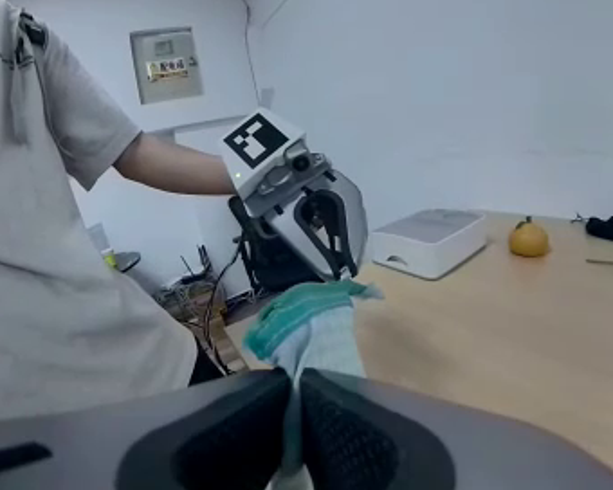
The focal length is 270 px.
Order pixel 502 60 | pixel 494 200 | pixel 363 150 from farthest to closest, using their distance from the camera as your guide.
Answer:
pixel 363 150 > pixel 494 200 > pixel 502 60

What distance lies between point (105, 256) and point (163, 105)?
3.711ft

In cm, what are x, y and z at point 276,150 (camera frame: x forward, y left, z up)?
(26.3, 3.0, 9.5)

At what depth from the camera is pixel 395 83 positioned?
1053 mm

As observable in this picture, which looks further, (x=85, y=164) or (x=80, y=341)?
(x=85, y=164)

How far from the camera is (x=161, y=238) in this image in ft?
6.037

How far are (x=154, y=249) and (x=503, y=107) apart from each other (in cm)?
213.9

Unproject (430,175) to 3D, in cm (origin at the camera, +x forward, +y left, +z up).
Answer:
(107.9, -52.3, 29.2)

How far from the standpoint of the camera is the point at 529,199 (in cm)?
77.8

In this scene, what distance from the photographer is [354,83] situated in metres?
1.233

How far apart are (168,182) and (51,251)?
0.191 meters

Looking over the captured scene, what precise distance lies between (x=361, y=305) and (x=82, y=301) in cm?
46.5

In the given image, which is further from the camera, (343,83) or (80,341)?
(343,83)

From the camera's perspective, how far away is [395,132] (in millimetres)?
1146

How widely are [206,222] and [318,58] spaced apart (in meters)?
1.356

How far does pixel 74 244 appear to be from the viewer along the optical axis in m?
0.256

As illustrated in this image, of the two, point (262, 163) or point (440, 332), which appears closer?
point (262, 163)

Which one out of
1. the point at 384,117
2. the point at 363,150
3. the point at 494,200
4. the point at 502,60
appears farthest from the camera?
the point at 363,150

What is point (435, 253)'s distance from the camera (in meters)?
0.545

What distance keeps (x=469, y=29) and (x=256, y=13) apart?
1655 millimetres

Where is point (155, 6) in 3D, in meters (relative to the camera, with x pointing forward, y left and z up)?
(1.476, 1.123, 1.803)

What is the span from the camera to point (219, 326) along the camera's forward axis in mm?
1898

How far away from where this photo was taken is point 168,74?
5.477ft
